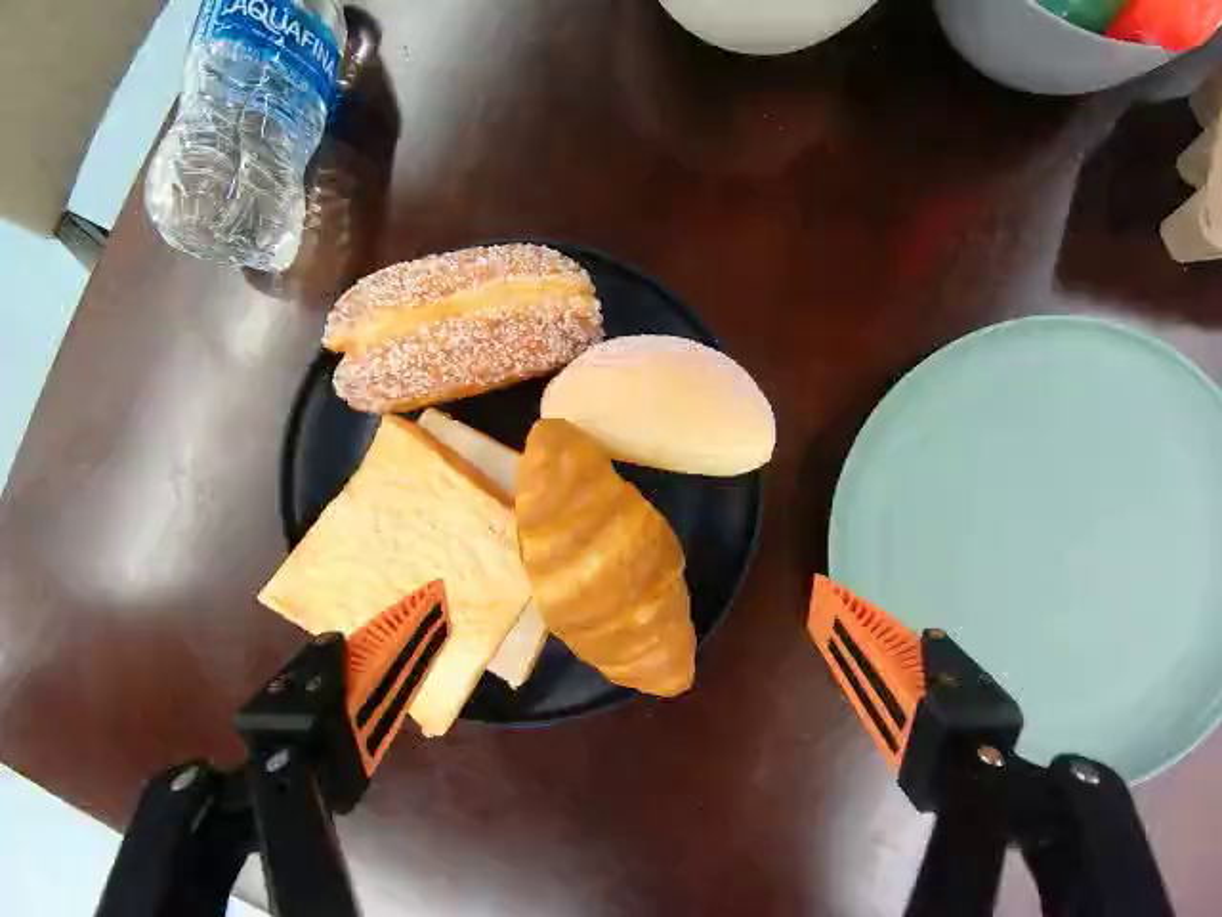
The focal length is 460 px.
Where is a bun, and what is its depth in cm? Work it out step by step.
Position in the image: (669, 402)
Edge pixels: (555, 378), (773, 425)
Apparent size = √((773 - 555)² + (425 - 378)²) = 223 px
True size ≈ 10.6 cm
Depth = focal length · true size / apparent size = 460 · 10.6 / 223 = 21.9 cm
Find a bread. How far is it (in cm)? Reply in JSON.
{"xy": [600, 553], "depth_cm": 18.4}
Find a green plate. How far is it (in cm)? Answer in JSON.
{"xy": [1028, 501], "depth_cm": 24.9}
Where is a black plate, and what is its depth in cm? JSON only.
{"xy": [711, 511], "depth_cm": 25.0}
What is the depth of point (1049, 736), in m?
0.245
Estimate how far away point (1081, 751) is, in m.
0.243
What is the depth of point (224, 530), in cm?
25.9
